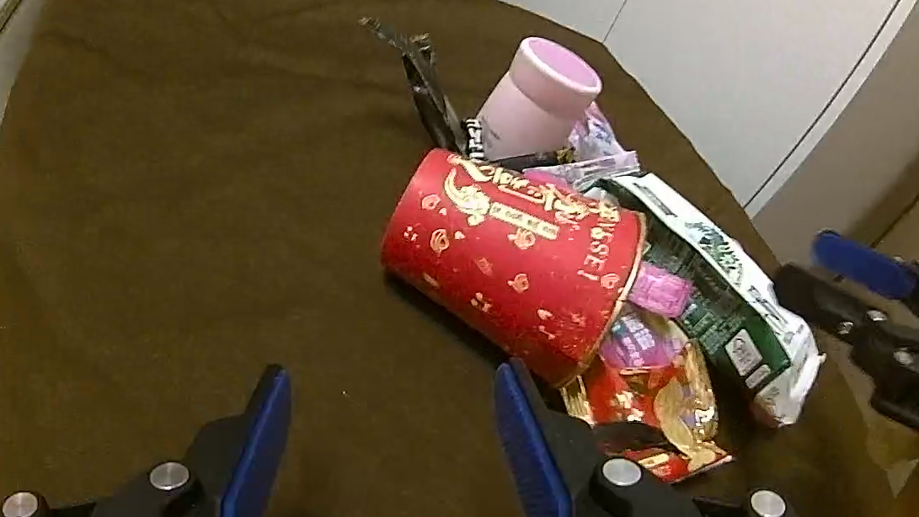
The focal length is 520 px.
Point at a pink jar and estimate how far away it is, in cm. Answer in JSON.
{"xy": [547, 88], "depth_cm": 24.2}
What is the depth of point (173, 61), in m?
0.248
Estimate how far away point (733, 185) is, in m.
0.560
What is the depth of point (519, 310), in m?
0.167
